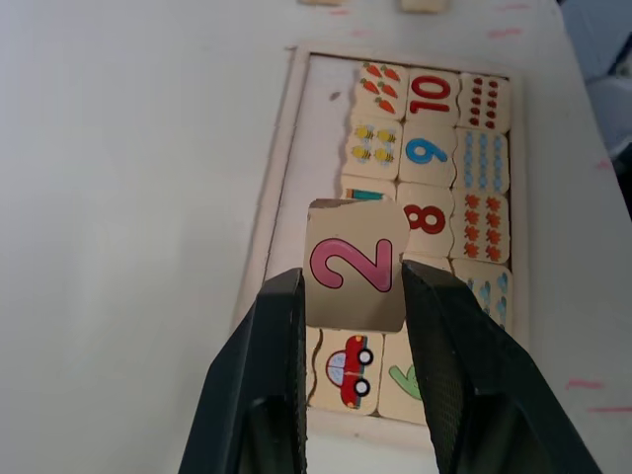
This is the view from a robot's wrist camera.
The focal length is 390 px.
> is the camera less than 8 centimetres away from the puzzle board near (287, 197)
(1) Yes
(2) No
(2) No
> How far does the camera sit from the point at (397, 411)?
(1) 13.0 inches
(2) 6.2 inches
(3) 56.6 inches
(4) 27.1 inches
(2) 6.2 inches
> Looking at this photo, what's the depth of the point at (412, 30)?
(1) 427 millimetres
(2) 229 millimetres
(2) 229 millimetres
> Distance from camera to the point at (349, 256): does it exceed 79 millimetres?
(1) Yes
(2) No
(1) Yes
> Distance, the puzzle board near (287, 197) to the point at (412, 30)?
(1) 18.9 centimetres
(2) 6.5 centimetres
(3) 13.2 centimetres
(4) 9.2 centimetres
(3) 13.2 centimetres
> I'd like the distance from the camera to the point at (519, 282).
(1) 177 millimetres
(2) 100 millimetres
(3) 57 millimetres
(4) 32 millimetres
(1) 177 millimetres
